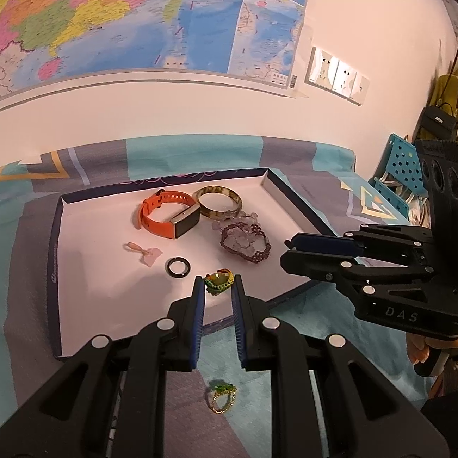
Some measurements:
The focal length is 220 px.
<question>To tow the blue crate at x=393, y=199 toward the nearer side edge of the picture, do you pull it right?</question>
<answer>Yes.</answer>
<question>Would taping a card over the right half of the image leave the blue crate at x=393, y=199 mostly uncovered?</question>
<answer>No.</answer>
